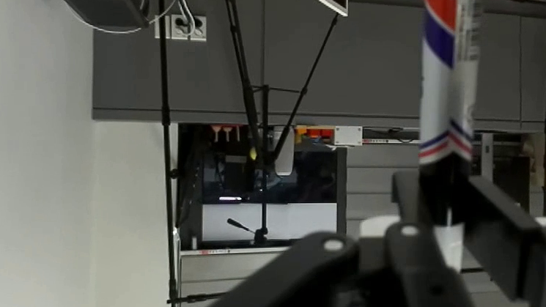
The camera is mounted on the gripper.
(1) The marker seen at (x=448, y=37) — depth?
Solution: 0.14 meters
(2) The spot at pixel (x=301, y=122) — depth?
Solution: 2.75 meters
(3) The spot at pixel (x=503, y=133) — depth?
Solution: 3.05 meters
